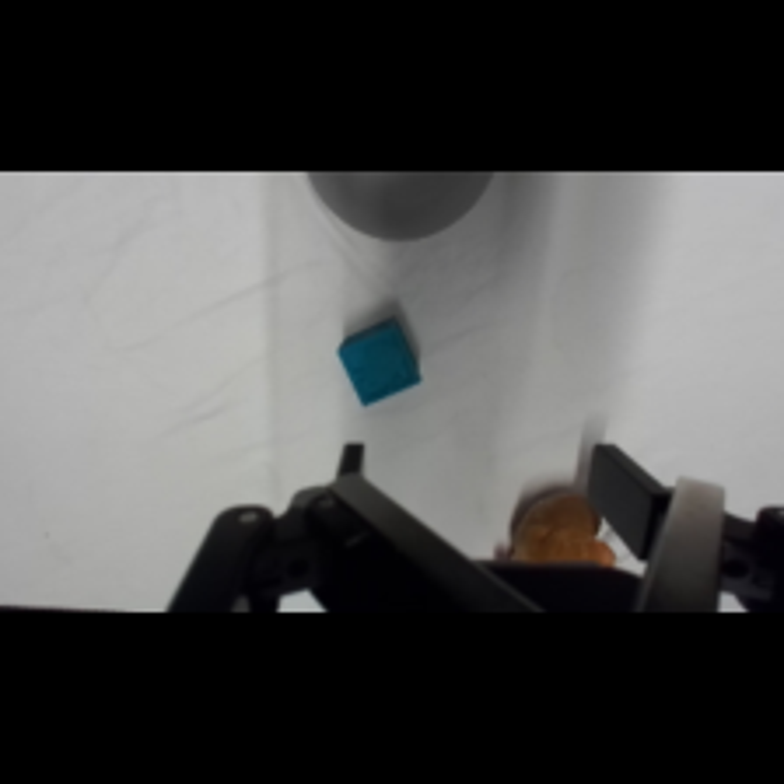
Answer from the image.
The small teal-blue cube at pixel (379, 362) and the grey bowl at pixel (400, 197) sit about 14.2 centimeters from each other.
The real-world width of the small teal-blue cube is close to 6.1 centimeters.
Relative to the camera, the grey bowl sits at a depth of 36.2 centimeters.
